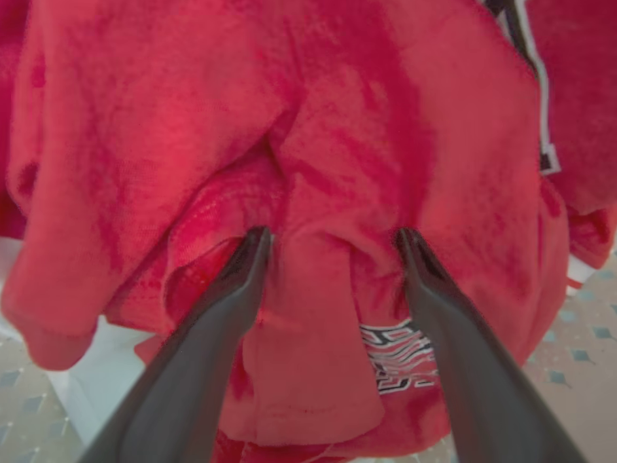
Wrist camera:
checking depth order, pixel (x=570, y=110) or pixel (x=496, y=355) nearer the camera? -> pixel (x=496, y=355)
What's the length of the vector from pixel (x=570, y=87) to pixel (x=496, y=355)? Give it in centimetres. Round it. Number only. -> 8
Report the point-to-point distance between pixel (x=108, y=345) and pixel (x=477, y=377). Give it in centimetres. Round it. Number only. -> 13
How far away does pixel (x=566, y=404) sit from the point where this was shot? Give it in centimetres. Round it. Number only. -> 11
